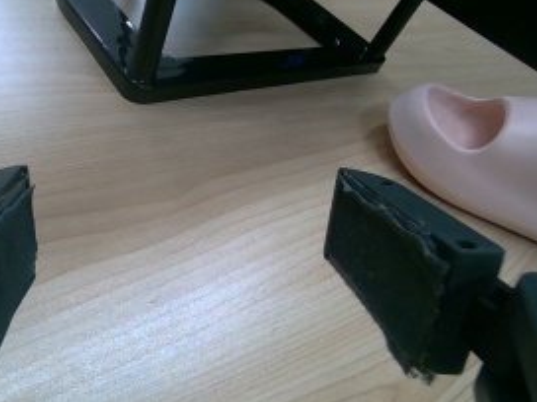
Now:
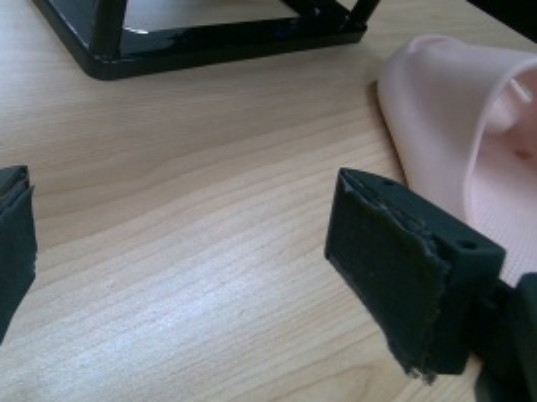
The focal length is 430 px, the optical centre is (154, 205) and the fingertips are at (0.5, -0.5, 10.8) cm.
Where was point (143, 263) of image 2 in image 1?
[182, 279]
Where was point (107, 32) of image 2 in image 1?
[146, 56]
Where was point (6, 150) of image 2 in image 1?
[53, 168]
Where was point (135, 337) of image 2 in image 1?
[170, 349]
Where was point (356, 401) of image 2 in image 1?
out of view
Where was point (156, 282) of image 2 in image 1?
[195, 298]
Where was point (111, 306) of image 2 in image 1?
[154, 319]
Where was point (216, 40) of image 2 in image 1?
[244, 67]
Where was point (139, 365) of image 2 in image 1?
[172, 376]
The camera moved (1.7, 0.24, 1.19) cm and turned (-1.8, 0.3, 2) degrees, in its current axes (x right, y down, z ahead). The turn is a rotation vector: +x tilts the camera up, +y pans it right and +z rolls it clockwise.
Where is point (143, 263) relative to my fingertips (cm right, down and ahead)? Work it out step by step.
In image 1: (182, 279)
Lens distortion: small
Without the rotation = (182, 279) rotated by (1.8, -0.3, -2) degrees = (182, 264)
Parallax in x = 182 - 143 = 39 px
Pixels from centre = 182 - 154 = 28 px
Depth = (focal length × move right - pixels from centre × move ahead) / parallax = (430 × 1.7 - 28 × 1.19) / 39 = (731 - 33.32) / 39 = 697.68 / 39 = 17.9 cm
Right of the camera = (x - centre x) × depth / focal length = (143 - 154) × 17.9 / 430 = -0.5 cm
Down from the camera = (y - centre y) × depth / focal length = (263 - 205) × 17.9 / 430 = 2.4 cm
From the fingertips = (right, down, depth) - fingertips = (-0.5, 2.4, 17.9) - (0.5, -0.5, 10.8) = (-1.0, 2.9, 7.1) cm
Would closing now pinch that exact spot? no
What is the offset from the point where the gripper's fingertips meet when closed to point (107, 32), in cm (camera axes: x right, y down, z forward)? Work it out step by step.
In image 1: (146, 56)
Lens distortion: small
Without the rotation = (146, 56) rotated by (1.8, -0.3, -2) degrees = (138, 41)
Parallax in x = 138 - 107 = 31 px
Pixels from centre = 138 - 154 = -16 px
Depth = (focal length × move right - pixels from centre × move ahead) / parallax = (430 × 1.7 - (-16) × 1.19) / 31 = (731 - (-19.04)) / 31 = 750.04 / 31 = 24.2 cm
Right of the camera = (x - centre x) × depth / focal length = (107 - 154) × 24.2 / 430 = -2.6 cm
Down from the camera = (y - centre y) × depth / focal length = (32 - 205) × 24.2 / 430 = -9.7 cm
From the fingertips = (right, down, depth) - fingertips = (-2.6, -9.7, 24.2) - (0.5, -0.5, 10.8) = (-3.1, -9.2, 13.4) cm
Would closing now pinch that exact spot? no
